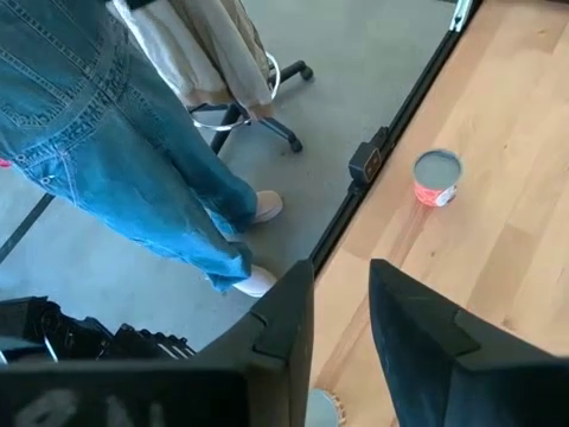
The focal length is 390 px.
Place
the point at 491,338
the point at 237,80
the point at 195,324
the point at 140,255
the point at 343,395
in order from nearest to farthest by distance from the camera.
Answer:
1. the point at 491,338
2. the point at 343,395
3. the point at 237,80
4. the point at 195,324
5. the point at 140,255

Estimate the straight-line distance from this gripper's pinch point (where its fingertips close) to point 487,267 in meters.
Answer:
0.463

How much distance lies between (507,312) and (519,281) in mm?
44

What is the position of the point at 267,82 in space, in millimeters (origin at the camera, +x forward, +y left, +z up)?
(1243, 55, 425)

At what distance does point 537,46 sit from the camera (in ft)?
1.964

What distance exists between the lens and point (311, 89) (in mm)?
1754

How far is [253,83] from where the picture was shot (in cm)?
120.2

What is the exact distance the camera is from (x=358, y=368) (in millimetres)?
493

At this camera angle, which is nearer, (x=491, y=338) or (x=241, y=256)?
(x=491, y=338)

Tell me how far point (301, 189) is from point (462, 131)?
0.997 metres

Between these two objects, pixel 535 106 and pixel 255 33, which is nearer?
pixel 535 106

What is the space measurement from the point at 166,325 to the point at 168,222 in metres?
0.780

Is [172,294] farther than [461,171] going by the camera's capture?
Yes

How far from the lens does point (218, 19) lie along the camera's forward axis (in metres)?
0.980

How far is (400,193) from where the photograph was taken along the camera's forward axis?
1.873 feet

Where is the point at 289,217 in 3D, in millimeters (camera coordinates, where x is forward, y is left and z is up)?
(1520, -23, -16)

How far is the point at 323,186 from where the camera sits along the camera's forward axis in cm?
153.0

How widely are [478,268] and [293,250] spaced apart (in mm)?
992

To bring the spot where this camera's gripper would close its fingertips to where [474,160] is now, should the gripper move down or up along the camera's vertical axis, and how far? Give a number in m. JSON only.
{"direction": "up", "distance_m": 0.097}

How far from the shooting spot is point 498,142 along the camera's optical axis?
555 mm

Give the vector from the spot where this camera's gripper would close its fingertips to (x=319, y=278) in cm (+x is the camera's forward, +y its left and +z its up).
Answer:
(44.9, -3.6, -7.6)

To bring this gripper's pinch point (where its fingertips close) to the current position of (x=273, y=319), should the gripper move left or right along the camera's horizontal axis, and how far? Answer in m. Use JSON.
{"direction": "left", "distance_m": 0.018}

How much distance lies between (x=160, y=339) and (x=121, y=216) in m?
0.253

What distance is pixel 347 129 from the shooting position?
160.3cm

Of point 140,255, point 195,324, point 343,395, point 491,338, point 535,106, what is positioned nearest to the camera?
point 491,338

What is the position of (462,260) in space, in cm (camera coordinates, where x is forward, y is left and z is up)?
(50.6, -24.1, -6.3)

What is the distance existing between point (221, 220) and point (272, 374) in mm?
1394
